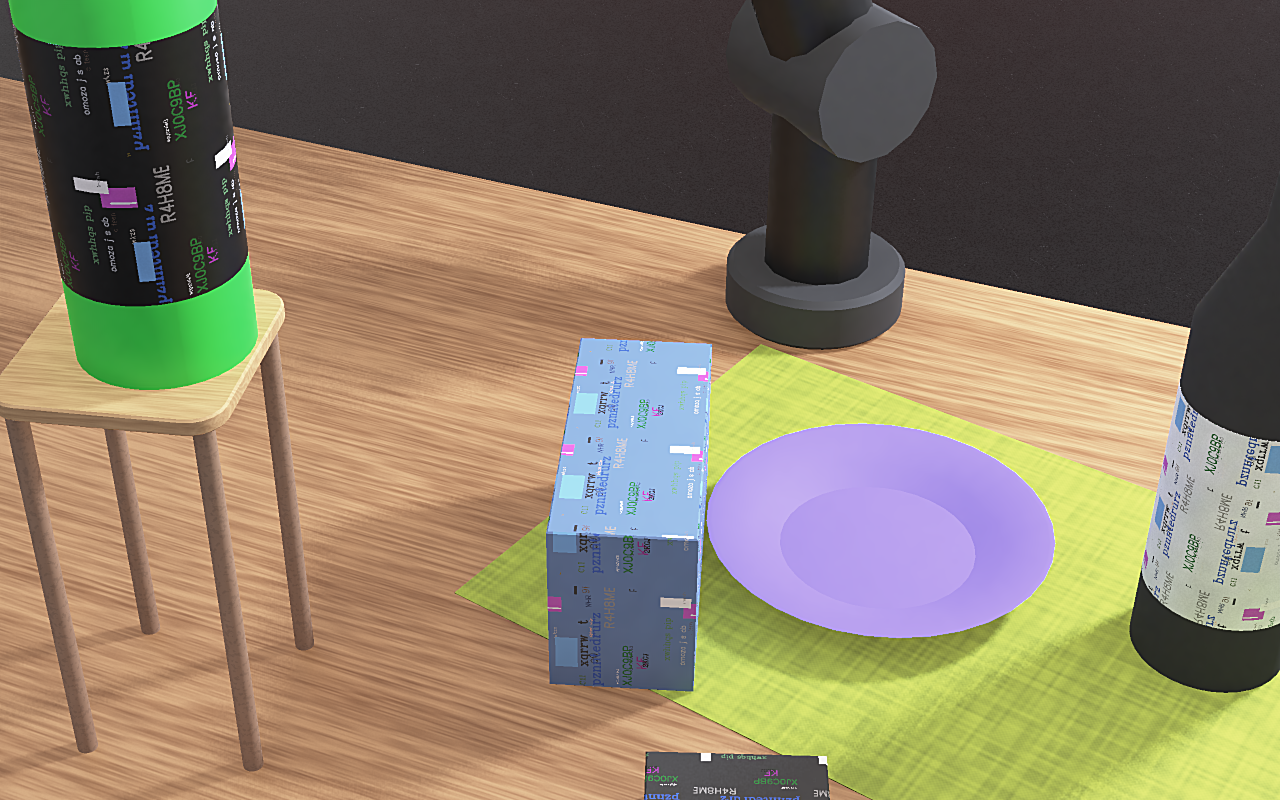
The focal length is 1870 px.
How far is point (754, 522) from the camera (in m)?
1.005
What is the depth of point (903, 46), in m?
1.077
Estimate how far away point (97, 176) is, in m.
0.711
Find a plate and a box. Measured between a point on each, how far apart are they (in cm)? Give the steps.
Plate: at (880, 530), depth ~ 101.0 cm
Box: at (629, 517), depth ~ 87.0 cm
Difference across the image ~ 13.6 cm
Depth difference = 101.0 - 87.0 = 14.0 cm
Straight-line distance = sqrt(difference across the image**2 + depth difference**2) = sqrt(13.6**2 + 14.0**2) = 19.5 cm
